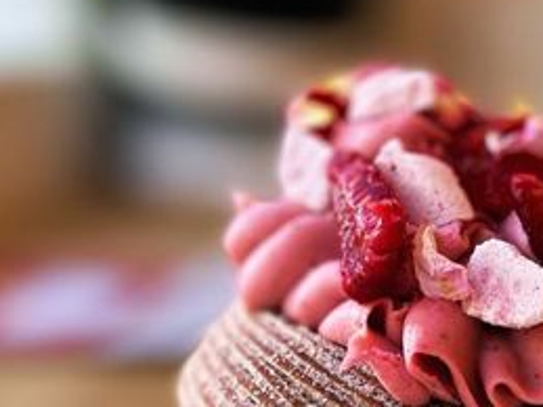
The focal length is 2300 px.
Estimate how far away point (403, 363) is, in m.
0.324
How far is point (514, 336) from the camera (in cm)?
32.9
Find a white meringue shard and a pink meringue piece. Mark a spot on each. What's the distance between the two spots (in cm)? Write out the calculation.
White meringue shard: at (424, 185), depth ~ 33.5 cm
Pink meringue piece: at (510, 288), depth ~ 32.3 cm
Gap across the image ~ 2.0 cm
Depth gap = 33.5 - 32.3 = 1.2 cm
Straight-line distance = sqrt(gap across the image**2 + depth gap**2) = sqrt(2.0**2 + 1.2**2) = 2.3 cm
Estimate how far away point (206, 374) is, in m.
0.345
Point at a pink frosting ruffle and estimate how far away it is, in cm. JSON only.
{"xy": [409, 330], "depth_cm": 32.2}
